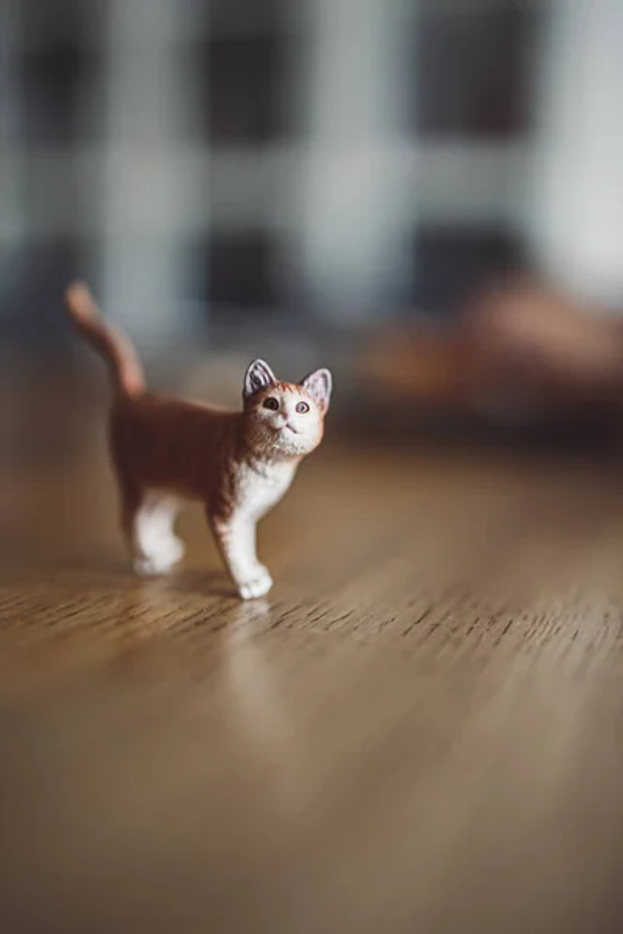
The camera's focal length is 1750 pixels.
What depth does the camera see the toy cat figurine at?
10.5 inches
